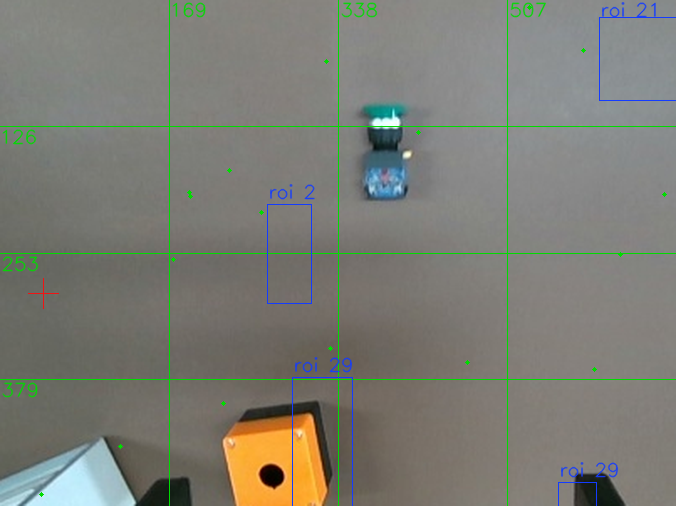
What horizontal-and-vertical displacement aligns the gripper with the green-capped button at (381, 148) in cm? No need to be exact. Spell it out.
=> left: two centimetres / up: ten centimetres
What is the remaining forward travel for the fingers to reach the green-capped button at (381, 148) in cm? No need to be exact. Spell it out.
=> forty centimetres
